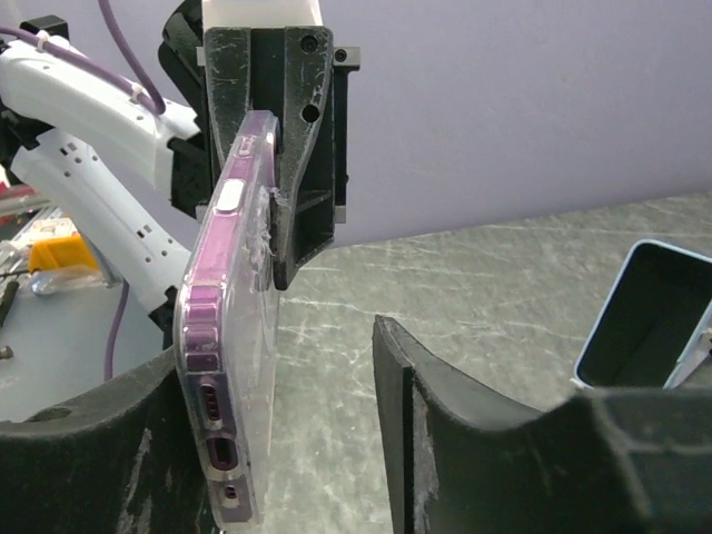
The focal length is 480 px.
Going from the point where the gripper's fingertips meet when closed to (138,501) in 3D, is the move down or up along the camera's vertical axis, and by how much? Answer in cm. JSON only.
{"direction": "down", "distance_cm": 1.6}

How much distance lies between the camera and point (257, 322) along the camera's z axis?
0.13 m

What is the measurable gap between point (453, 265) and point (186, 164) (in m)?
0.45

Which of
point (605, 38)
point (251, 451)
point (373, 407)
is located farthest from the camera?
point (605, 38)

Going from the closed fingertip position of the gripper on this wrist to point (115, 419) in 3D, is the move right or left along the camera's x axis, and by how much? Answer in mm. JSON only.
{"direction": "left", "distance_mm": 18}

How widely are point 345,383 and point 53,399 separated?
0.39m

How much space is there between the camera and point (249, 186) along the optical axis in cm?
12.8

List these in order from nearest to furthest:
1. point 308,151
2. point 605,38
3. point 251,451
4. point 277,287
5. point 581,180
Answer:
point 251,451 < point 277,287 < point 308,151 < point 605,38 < point 581,180

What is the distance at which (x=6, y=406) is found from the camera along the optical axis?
60.6 centimetres

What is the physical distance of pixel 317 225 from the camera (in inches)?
9.11

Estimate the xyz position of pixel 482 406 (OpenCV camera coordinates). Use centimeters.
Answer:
(1.9, 2.2, 7.6)

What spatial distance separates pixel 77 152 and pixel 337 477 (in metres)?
0.40

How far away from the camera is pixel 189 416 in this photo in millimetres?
93

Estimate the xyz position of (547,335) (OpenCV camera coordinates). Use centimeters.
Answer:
(21.8, 7.8, 56.6)

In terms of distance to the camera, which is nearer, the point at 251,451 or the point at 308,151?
the point at 251,451

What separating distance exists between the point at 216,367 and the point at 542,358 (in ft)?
1.68

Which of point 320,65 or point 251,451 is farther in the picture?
point 320,65

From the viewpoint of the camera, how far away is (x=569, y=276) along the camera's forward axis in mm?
644

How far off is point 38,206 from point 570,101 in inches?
49.17

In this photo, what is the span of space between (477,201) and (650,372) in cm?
39.6

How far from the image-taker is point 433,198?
0.77 m

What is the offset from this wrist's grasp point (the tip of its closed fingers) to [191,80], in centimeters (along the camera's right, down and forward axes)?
(-9.4, -14.2, 16.6)

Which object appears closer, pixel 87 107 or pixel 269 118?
pixel 269 118

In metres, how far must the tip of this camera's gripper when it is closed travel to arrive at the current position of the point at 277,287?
0.03

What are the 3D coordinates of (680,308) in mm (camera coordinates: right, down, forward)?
(275, 35, 427)

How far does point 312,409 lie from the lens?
0.53 m

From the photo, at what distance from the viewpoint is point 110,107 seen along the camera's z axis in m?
0.36
